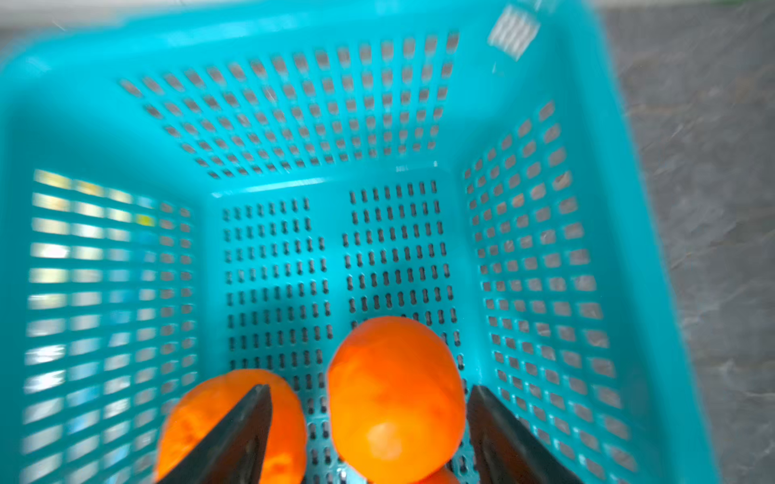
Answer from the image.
Along the approach vector, what's the offset from the TCP to the teal basket at (294, 28)?
=> 0.078 m
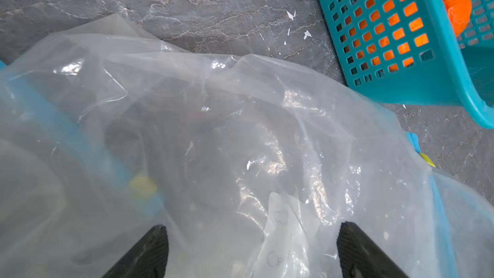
Along the approach vector, what's the offset from the TCP to the blue seal at (106, 159)?
=> 0.046 m
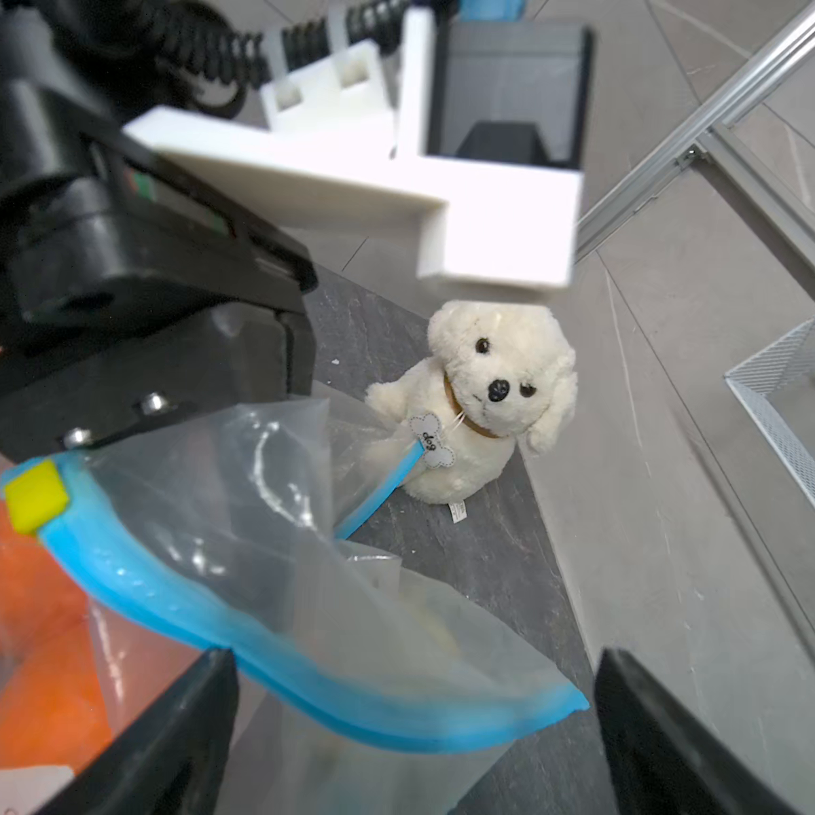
Along the approach vector, what's the offset from the TCP to the white plush dog at (490, 394)?
=> 0.276 m
